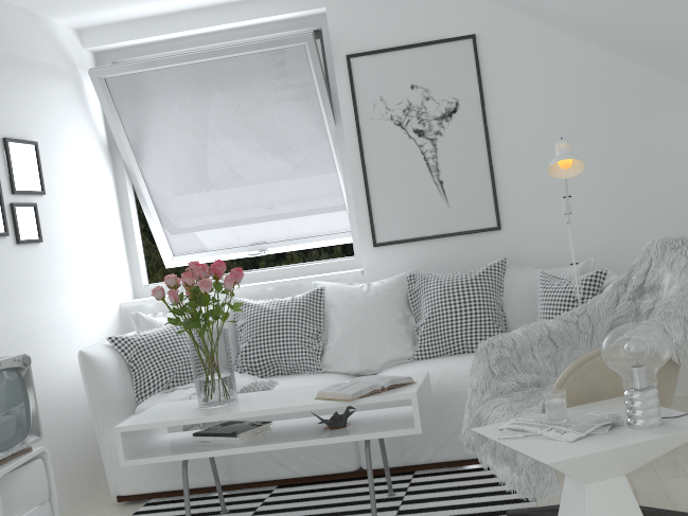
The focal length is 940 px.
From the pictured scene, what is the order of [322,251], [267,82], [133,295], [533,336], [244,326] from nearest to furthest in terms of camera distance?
[533,336]
[244,326]
[267,82]
[133,295]
[322,251]

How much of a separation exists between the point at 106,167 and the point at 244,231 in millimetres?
893

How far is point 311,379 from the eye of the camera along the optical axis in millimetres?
4576

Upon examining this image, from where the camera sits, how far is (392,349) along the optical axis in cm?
469

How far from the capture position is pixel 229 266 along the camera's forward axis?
1005 centimetres

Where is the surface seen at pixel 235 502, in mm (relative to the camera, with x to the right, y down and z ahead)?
(-487, 1108, 4262)

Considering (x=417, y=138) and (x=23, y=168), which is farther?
(x=417, y=138)

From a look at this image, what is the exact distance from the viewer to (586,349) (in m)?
3.45

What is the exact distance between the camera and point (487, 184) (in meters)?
5.15

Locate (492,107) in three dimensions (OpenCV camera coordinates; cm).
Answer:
(81, -82, 513)

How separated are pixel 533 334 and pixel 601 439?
111cm

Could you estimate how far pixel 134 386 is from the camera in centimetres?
474

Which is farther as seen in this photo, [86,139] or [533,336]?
[86,139]

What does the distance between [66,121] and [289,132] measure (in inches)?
47.8

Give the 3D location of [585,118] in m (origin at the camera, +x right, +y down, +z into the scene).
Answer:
(1.31, -0.76, 5.03)

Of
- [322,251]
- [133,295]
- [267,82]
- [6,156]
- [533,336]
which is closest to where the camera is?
[533,336]

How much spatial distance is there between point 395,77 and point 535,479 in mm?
2872

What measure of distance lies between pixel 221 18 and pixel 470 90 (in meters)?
1.46

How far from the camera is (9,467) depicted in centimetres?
347

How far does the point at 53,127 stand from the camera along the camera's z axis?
200 inches

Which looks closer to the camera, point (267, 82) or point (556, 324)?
point (556, 324)

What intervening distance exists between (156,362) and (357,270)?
48.0 inches

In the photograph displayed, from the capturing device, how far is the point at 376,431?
355cm
